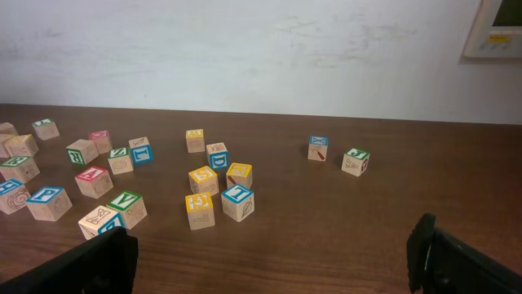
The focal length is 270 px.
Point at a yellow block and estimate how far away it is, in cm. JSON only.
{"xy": [198, 201], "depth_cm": 32.1}
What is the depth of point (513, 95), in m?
0.550
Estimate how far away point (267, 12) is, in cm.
52.2
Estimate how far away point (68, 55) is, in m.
0.612
